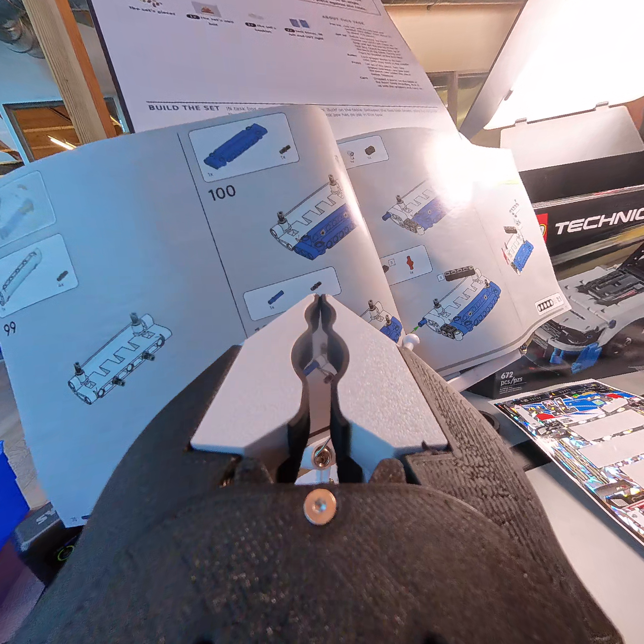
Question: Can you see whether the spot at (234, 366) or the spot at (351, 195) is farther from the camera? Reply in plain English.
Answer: Ranking the spot at (234, 366) and the spot at (351, 195) by depth, the farther comes out as the spot at (351, 195).

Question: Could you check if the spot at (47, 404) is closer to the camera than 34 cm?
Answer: yes

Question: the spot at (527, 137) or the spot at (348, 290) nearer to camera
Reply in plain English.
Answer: Measured from the camera, the closer of the spot at (527, 137) and the spot at (348, 290) is the spot at (348, 290).

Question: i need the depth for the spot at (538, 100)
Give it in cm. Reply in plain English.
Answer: From the viewpoint of this photo, the spot at (538, 100) is 35.5 cm away.

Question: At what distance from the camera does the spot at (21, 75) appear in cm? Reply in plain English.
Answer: The estimated depth of the spot at (21, 75) from the camera is 235.6 cm.

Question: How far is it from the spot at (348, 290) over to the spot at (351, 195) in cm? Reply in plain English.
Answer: As the crow flies, the spot at (348, 290) to the spot at (351, 195) is 6.4 cm.

